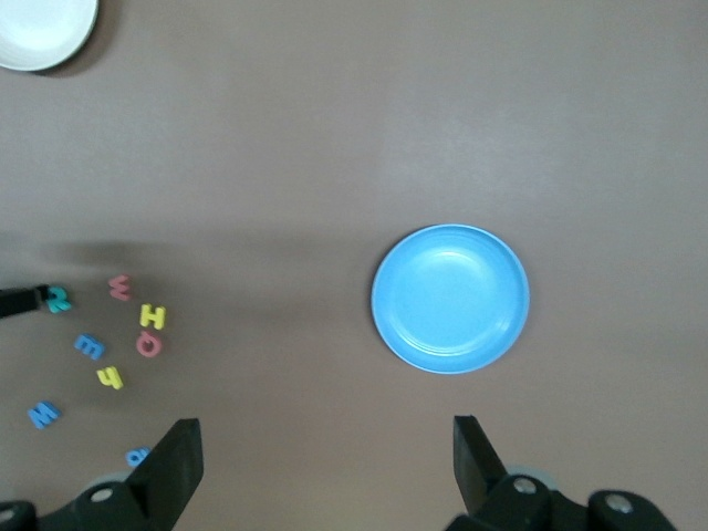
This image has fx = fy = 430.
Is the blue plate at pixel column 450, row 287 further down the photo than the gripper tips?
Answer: no
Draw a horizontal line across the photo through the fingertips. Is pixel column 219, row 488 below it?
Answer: yes
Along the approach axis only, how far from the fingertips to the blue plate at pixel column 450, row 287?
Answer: 15.8 inches
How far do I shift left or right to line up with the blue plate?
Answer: 5.5 inches right
